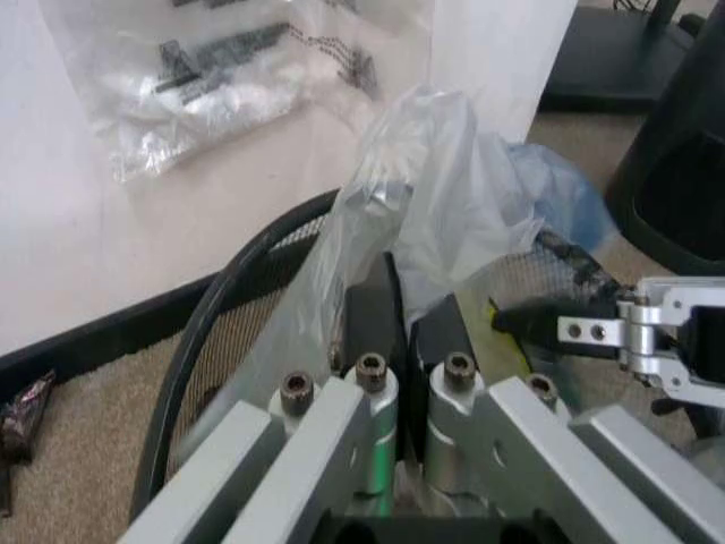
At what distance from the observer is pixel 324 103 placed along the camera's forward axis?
377 mm

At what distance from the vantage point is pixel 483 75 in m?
0.508

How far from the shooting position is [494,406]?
0.245ft

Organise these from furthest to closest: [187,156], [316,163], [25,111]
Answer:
[316,163]
[187,156]
[25,111]

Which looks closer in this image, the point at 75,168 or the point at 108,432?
the point at 75,168

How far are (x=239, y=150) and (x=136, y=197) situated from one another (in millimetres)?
99

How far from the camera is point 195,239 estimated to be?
39.6 cm

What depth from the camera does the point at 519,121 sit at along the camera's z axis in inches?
24.20

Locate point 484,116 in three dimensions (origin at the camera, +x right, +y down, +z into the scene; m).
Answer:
(0.189, -0.182, 0.561)

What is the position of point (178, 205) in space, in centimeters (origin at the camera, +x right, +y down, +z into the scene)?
(-18.2, -5.1, 36.4)

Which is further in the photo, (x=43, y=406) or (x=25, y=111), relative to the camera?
(x=43, y=406)

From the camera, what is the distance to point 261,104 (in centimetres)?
34.7

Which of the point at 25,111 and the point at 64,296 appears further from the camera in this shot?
the point at 64,296

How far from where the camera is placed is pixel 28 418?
14.40 inches

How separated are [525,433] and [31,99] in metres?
0.344

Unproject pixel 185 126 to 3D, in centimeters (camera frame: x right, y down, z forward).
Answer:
(-15.0, -9.5, 31.1)

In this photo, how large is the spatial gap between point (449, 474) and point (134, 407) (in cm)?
40.9

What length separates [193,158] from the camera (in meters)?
0.345

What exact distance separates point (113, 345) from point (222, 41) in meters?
0.277

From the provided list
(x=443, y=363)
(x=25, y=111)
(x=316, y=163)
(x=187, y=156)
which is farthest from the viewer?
(x=316, y=163)

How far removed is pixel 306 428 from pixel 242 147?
336mm

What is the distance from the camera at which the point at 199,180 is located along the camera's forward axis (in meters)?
0.361

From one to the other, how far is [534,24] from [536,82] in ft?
0.291
